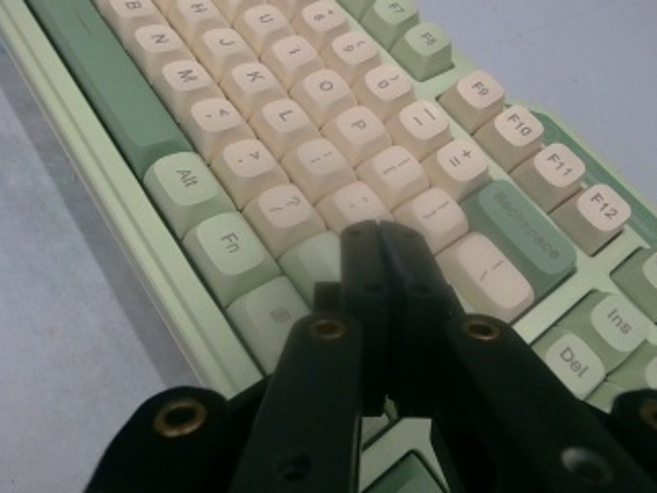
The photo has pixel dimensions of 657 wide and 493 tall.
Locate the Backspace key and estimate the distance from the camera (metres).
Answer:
[522, 241], 0.128 metres

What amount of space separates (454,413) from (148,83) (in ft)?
0.443

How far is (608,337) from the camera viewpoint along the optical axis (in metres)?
0.117

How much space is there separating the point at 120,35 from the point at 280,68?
5.4 cm

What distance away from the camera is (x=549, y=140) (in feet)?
0.517

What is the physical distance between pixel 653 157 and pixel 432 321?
21.2 centimetres

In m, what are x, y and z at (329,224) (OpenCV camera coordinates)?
(0.000, -0.006, 0.128)

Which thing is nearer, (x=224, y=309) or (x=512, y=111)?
(x=224, y=309)

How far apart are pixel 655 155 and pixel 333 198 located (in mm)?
190

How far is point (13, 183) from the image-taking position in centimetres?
14.4

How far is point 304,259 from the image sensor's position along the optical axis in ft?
0.384

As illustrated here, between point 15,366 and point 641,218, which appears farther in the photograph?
point 641,218

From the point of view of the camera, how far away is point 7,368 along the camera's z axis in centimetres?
11.8

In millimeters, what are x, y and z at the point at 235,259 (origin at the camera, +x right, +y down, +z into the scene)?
(-24, 3, 114)

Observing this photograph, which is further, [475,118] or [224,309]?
[475,118]

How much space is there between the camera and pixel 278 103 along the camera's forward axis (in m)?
0.142

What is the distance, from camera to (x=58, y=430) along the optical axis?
0.372ft

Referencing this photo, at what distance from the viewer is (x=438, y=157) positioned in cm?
13.9
